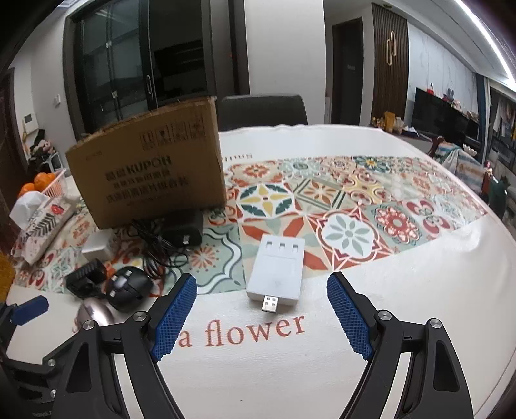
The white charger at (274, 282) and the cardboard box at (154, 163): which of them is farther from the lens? the cardboard box
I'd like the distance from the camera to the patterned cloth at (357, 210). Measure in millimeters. roughly 271 millimeters
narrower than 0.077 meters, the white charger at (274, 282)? yes
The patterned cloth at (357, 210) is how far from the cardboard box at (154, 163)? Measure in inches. roughly 11.4 inches
